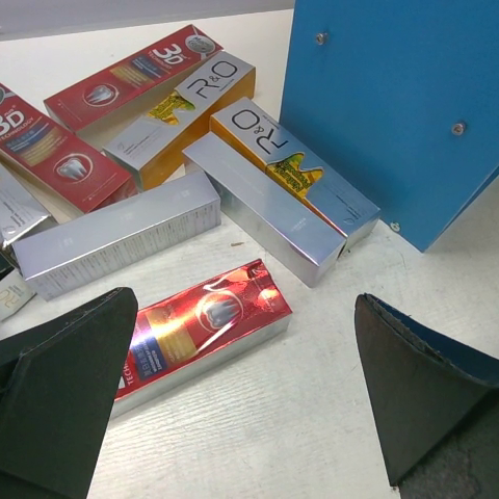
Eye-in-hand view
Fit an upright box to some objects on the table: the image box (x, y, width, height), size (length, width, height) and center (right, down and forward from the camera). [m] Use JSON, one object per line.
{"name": "silver box", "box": [14, 174, 206, 125], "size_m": [0.164, 0.042, 0.043], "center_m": [-0.106, -0.011, 0.357]}
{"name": "silver box", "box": [184, 132, 161, 155], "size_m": [0.169, 0.042, 0.043], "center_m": [0.008, -0.035, 0.376]}

